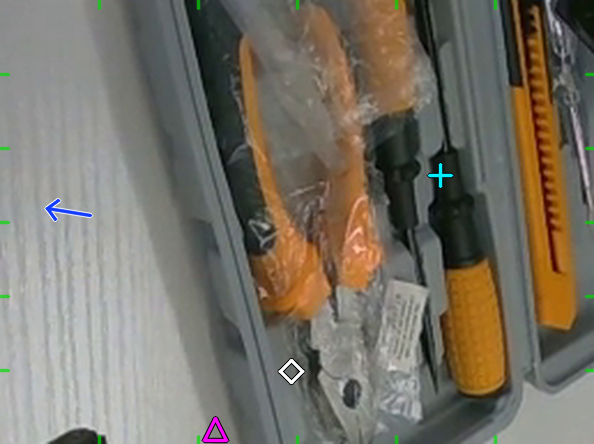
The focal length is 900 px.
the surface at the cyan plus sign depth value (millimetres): 322
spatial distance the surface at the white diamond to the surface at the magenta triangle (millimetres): 32
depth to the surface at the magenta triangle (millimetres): 293
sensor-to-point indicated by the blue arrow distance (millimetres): 254
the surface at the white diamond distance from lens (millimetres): 289
